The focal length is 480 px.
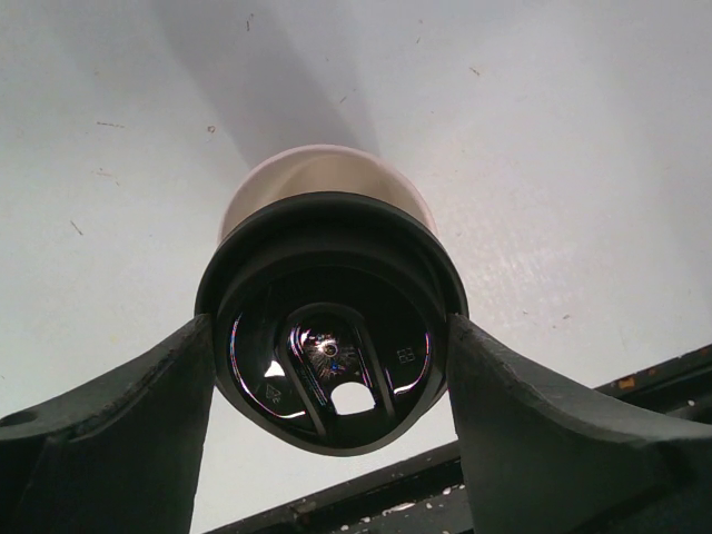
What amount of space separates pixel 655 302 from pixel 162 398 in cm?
29.3

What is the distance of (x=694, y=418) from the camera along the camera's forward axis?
307 mm

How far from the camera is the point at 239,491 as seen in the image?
0.344m

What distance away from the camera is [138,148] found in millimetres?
267

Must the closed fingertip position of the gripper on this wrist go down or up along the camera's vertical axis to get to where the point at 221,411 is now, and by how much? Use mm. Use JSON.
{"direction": "down", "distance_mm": 80}

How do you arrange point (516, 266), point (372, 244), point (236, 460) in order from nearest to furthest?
1. point (372, 244)
2. point (516, 266)
3. point (236, 460)

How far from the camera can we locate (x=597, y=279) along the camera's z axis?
28.7cm

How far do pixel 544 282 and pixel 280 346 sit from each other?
198 mm

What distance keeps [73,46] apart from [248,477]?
295mm

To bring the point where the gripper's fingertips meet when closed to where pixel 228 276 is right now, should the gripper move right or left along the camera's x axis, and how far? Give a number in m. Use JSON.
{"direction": "left", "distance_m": 0.031}

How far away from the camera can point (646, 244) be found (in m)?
0.280

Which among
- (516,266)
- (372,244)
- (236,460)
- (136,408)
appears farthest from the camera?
(236,460)

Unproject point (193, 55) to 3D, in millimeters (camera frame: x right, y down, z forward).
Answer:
(-87, -113, 251)

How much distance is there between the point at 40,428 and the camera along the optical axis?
0.062 meters

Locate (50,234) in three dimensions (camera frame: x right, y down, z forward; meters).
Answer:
(-0.187, -0.020, 0.284)

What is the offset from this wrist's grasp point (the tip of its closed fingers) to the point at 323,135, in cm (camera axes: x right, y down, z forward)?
(-1.1, -9.1, 11.4)

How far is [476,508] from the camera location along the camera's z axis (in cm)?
11.9

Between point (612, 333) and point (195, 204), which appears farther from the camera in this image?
point (612, 333)

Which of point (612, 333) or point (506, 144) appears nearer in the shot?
point (506, 144)

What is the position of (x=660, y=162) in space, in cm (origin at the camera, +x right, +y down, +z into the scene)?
(16.6, -5.7, 26.5)

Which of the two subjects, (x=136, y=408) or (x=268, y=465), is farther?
(x=268, y=465)

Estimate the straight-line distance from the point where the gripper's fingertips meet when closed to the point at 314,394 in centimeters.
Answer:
2.3

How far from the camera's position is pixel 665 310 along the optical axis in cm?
29.3

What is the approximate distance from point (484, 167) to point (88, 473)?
0.243 m

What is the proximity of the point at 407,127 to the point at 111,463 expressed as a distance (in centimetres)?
22.5

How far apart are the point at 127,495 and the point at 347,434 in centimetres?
8.4

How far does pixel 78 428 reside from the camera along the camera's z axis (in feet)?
0.218
